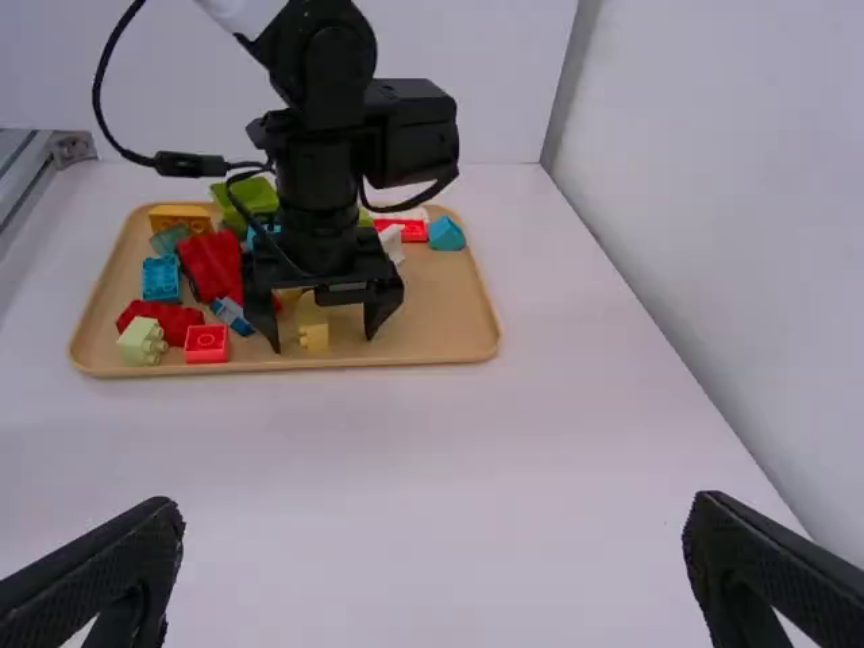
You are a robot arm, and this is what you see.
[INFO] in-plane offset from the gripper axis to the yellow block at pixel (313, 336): Left by 10.7 centimeters, down by 13.5 centimeters.
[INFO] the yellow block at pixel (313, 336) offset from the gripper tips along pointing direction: 34.5 centimeters.
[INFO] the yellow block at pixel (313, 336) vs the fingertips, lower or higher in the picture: Higher.
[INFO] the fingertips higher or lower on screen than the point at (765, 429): Lower.
